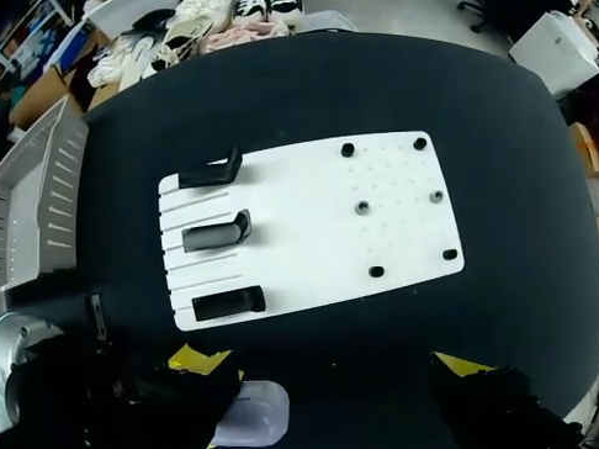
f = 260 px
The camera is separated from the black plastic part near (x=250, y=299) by 20.3 cm.
